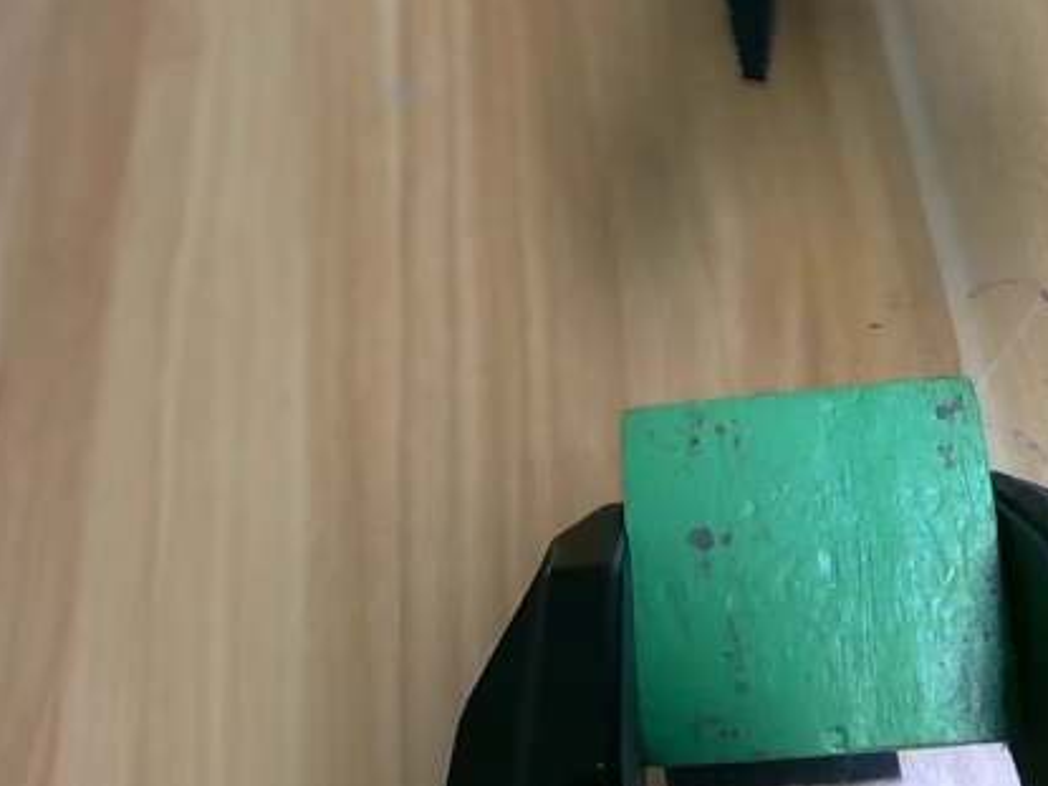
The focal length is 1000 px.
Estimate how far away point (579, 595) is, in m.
0.103
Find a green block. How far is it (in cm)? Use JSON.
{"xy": [811, 529], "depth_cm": 11.6}
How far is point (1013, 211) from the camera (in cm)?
24.9
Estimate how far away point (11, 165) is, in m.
0.261
